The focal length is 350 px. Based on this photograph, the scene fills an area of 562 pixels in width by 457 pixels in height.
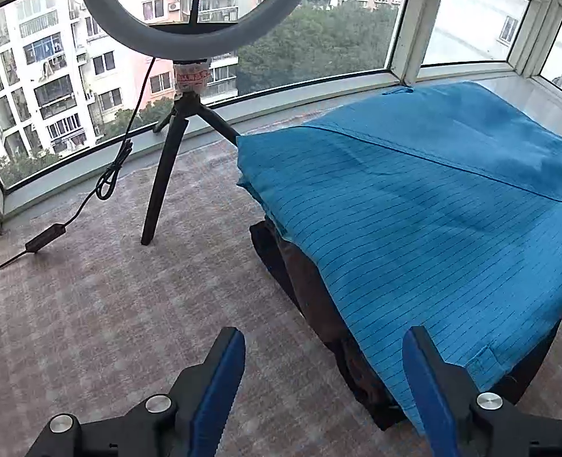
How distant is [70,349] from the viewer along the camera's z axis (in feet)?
1.047

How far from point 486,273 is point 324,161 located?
0.132 m

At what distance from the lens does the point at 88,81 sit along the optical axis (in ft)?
1.423

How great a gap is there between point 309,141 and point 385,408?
0.234m

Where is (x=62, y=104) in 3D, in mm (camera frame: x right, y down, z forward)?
(-333, -184, 430)

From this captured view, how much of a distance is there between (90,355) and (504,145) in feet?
1.512

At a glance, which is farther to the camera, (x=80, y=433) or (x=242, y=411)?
(x=242, y=411)

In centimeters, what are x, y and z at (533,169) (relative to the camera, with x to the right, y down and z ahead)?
(21.8, -5.5, 24.6)

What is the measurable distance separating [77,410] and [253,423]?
18.2 cm

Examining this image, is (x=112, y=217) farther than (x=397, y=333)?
Yes

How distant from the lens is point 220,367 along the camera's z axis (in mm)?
92

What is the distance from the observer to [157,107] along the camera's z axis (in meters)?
0.536

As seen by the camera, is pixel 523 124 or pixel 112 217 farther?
pixel 112 217

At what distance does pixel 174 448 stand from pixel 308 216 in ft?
0.547

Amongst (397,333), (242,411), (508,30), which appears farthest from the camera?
(508,30)

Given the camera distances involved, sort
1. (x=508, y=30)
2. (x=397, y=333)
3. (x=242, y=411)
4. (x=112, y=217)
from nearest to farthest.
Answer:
(x=397, y=333) → (x=242, y=411) → (x=112, y=217) → (x=508, y=30)

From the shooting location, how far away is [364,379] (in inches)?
10.67

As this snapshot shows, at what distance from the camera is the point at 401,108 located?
0.287m

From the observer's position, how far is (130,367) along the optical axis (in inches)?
12.40

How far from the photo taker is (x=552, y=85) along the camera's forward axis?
97.7 cm

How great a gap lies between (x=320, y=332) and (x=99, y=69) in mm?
466

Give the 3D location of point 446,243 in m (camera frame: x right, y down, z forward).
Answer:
(0.107, 0.009, 0.211)

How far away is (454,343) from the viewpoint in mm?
171
